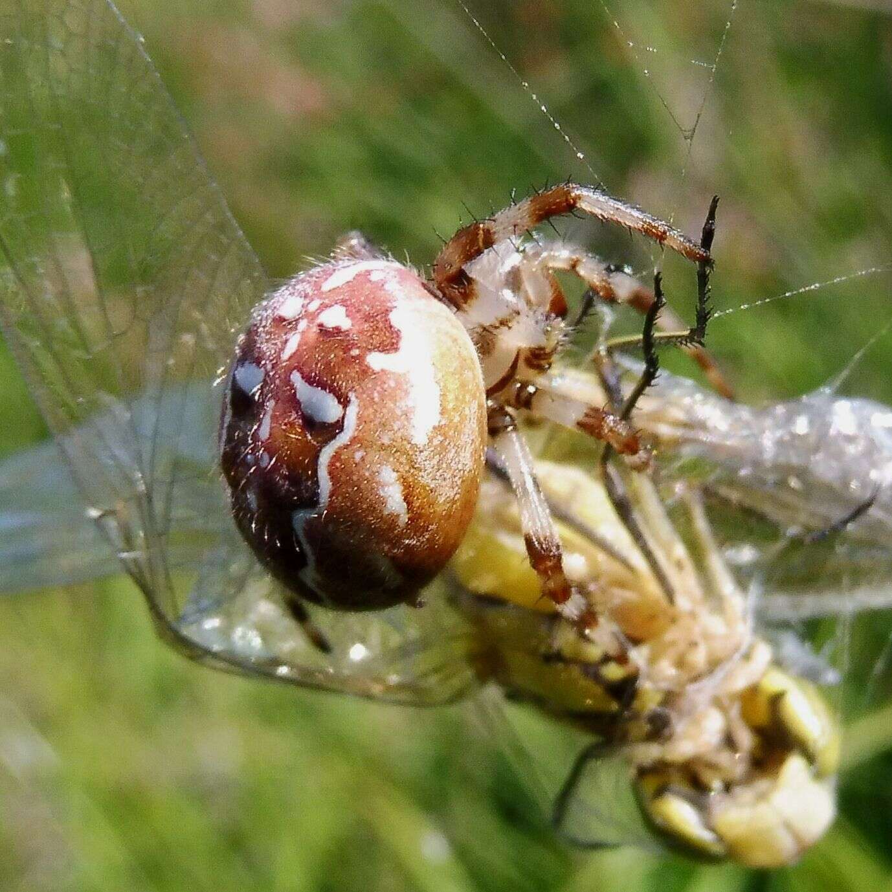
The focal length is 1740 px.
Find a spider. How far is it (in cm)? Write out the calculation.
Pixel: (420, 403)
Opposite edges: (249, 542), (716, 200)
Size in the image = √((716 - 249)² + (542 - 200)²) = 579 px
Actual size ≈ 2.0 cm
Depth = focal length · actual size / size in the image = 1740 · 2.0 / 579 = 6.0 cm
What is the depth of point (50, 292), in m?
0.072
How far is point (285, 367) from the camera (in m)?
0.059
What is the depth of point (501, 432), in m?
0.066
